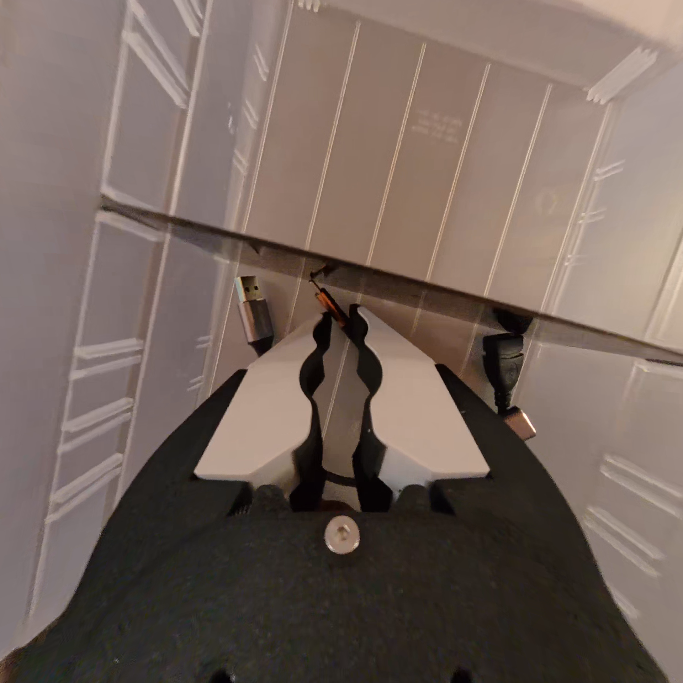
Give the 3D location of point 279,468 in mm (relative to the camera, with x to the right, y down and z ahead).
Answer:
(-14, 30, 67)

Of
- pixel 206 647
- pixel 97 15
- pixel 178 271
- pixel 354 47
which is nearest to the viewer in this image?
pixel 206 647

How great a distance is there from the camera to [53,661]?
0.133ft

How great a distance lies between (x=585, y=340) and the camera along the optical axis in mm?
115

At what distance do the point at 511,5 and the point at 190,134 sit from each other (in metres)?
0.175

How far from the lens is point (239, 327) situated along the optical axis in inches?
6.33

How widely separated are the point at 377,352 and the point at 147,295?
86 mm

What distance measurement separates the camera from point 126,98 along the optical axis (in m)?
0.078

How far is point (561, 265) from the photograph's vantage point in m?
0.161

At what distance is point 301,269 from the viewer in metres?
0.143

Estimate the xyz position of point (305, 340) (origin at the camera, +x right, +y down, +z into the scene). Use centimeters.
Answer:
(-1.4, 0.0, 10.9)

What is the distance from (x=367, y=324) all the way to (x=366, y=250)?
5.8 centimetres

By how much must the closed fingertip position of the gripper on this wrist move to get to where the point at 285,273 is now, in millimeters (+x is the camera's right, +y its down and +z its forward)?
(-30, -22, 3)

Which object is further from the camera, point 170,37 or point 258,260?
point 258,260

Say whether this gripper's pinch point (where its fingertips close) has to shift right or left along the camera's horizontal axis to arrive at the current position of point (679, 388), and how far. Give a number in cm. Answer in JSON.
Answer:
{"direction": "right", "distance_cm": 12.2}

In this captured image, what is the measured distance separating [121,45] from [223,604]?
12.6 cm

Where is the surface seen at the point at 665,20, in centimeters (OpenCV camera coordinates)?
(16.8, -16.7, 14.9)

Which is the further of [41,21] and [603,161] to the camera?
[603,161]

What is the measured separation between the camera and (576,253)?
15.7 cm

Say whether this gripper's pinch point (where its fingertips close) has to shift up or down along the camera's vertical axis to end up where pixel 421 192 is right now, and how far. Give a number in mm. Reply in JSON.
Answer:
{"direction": "up", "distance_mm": 65}

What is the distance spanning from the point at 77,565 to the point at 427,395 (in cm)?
13.8

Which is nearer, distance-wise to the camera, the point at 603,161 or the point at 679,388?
the point at 679,388

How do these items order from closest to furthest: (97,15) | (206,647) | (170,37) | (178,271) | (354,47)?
1. (206,647)
2. (97,15)
3. (170,37)
4. (178,271)
5. (354,47)

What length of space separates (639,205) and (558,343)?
7.0cm

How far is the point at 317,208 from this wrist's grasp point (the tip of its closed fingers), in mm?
57

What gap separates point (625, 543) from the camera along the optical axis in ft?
0.363

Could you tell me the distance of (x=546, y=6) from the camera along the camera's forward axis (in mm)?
147
